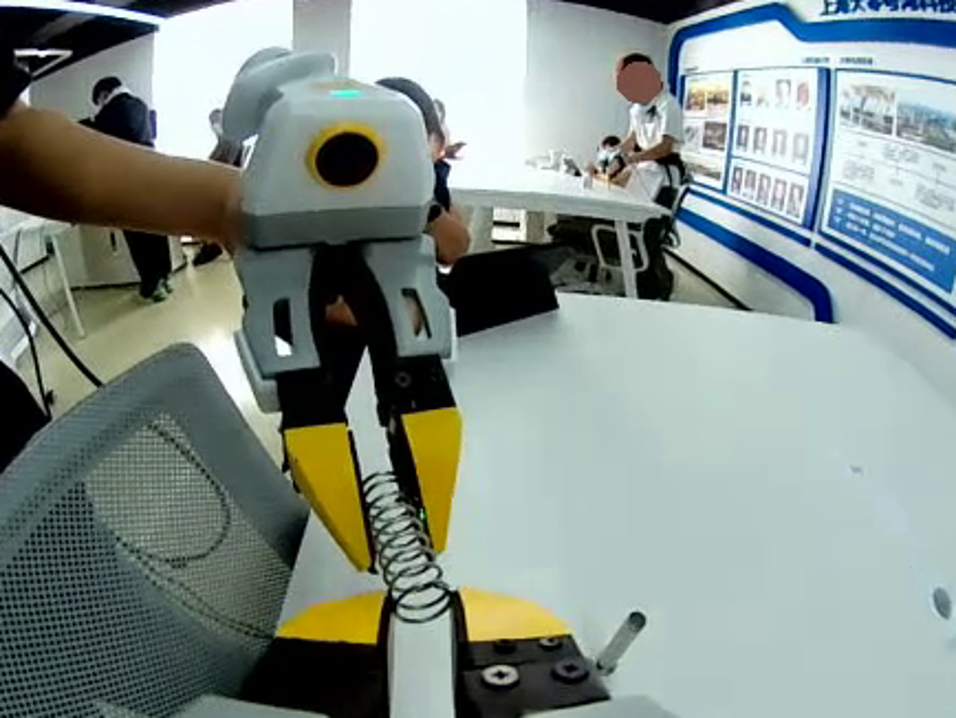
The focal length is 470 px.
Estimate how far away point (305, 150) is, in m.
0.145
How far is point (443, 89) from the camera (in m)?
3.863
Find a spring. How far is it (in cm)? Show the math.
Location: (404, 553)
Edges: (375, 557), (429, 537)
Span in pixels = √((429 − 375)² + (557 − 537)²) = 58 px
Physical span ≈ 1.7 cm
Distance from the camera = focal length × physical span / span in pixels = 470 × 1.7 / 58 = 13.8 cm
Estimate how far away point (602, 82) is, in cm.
369.3
